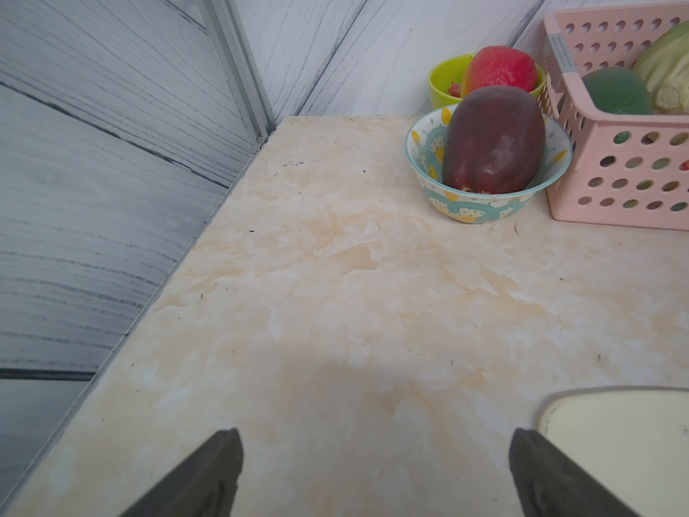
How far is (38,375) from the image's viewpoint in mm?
231

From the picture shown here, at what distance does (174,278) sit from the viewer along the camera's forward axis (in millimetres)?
247

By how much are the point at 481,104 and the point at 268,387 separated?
0.742 feet

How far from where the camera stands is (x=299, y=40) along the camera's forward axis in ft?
1.191

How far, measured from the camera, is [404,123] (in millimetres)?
341

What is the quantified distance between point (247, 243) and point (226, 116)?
0.715 ft

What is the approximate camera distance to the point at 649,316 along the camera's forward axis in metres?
0.166

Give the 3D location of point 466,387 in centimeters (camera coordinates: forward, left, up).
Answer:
(15.9, -7.0, -6.9)

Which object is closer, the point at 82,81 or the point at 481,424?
the point at 481,424

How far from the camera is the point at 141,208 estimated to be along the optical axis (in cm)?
30.1

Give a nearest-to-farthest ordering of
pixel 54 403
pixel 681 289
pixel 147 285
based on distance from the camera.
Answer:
pixel 681 289 < pixel 54 403 < pixel 147 285

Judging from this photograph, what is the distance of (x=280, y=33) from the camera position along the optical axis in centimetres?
36.2

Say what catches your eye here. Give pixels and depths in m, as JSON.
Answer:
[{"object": "patterned bowl", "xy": [479, 206], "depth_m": 0.196}]

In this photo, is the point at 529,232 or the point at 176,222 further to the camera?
the point at 176,222

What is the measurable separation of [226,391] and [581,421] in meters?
0.199

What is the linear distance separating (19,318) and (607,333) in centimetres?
39.9

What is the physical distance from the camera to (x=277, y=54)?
1.250ft

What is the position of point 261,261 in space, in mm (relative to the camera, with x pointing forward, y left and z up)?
(242, 67, -3)
